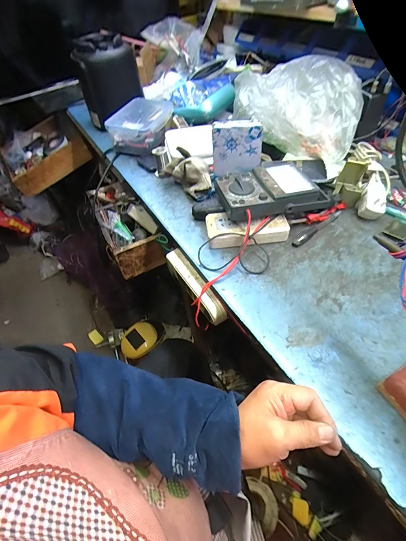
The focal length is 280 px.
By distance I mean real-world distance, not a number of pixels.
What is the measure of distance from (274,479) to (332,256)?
843 mm

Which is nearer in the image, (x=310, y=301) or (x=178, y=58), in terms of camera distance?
(x=310, y=301)

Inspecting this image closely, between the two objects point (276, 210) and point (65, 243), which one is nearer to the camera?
point (276, 210)

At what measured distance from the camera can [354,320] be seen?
1.358 feet

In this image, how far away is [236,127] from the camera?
21.09 inches

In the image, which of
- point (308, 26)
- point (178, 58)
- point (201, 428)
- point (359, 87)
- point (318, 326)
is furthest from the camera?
point (178, 58)

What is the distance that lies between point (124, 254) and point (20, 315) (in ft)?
4.131

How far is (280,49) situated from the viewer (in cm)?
89.0

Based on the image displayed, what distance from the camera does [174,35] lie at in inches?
44.14

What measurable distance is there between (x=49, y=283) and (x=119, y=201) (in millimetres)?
1088

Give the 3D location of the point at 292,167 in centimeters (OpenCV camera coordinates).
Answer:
(18.7, -21.5, 59.1)

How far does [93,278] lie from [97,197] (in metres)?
0.716

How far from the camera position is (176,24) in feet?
3.759

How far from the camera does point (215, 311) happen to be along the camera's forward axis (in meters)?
0.489

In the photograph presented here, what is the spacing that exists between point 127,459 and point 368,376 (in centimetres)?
31.1

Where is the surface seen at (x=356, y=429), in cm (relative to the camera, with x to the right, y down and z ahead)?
(17.5, 18.2, 32.3)

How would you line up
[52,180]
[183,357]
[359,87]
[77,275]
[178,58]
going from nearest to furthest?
[359,87] → [183,357] → [178,58] → [52,180] → [77,275]

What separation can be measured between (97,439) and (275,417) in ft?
0.654

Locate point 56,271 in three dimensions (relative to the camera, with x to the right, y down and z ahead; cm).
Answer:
(-86.5, 0.4, 166.6)

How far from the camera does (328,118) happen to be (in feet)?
1.815

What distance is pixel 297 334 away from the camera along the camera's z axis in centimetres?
40.6

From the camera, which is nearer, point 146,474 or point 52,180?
point 146,474

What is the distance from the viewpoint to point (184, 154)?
640 millimetres
